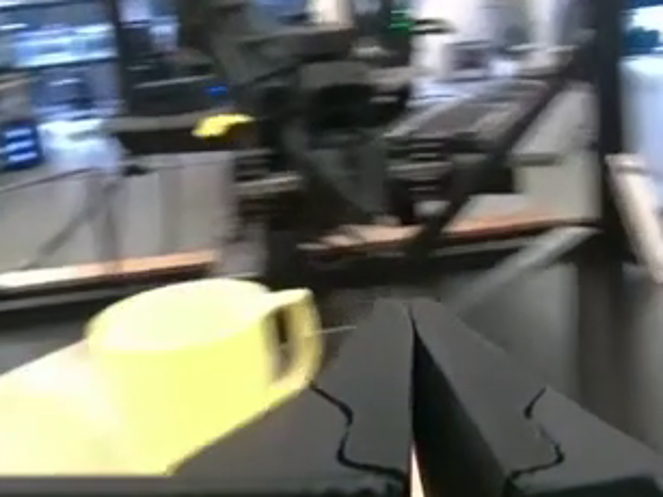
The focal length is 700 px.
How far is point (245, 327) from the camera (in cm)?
34.5
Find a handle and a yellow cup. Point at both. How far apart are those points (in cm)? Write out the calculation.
Handle: pixel (292, 303), depth ≈ 40.8 cm
Yellow cup: pixel (182, 355), depth ≈ 32.6 cm
Offset across the image ≈ 4.7 cm
Depth offset = 40.8 - 32.6 = 8.2 cm
Straight-line distance = sqrt(offset across the image^2 + depth offset^2) = sqrt(4.7^2 + 8.2^2) = 9.5 cm
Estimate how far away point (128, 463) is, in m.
0.40
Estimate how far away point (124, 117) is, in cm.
126.6
